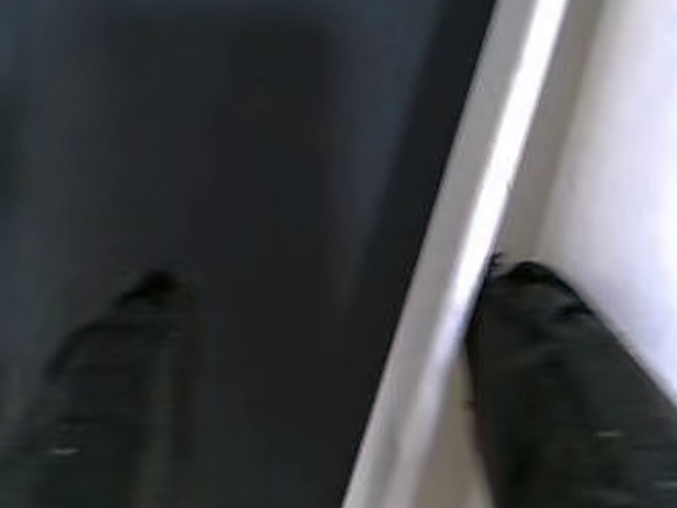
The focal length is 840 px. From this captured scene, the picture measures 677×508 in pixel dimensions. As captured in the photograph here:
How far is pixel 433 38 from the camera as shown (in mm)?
109

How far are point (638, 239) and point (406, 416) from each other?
0.109 feet

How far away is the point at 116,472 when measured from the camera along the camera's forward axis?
6.5 centimetres

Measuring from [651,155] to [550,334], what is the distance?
26 millimetres

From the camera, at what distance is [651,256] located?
98mm

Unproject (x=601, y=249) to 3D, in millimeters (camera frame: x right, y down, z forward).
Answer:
(30, -1, 99)

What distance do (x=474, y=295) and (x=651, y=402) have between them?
0.024m

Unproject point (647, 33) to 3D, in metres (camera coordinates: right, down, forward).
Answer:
(0.035, -0.025, 0.097)

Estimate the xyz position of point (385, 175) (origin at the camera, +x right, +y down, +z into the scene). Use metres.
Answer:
(0.006, -0.010, 0.110)

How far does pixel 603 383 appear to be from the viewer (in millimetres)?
78

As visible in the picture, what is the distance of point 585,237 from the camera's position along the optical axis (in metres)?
0.100

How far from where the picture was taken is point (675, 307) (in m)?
0.098

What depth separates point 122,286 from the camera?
0.114 m

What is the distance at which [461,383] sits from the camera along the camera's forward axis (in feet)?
0.321

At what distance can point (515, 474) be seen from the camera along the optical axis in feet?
0.271
